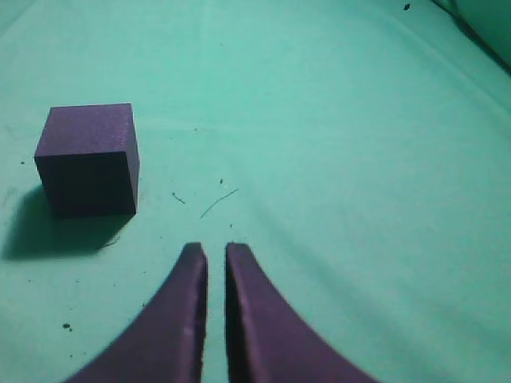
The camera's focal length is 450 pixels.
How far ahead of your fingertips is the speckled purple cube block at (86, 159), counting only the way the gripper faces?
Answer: 15.4cm
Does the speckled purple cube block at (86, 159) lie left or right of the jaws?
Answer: left
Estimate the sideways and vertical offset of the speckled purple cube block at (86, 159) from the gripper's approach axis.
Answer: left by 7.4cm and down by 5.2cm
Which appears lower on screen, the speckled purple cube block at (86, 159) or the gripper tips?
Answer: the gripper tips
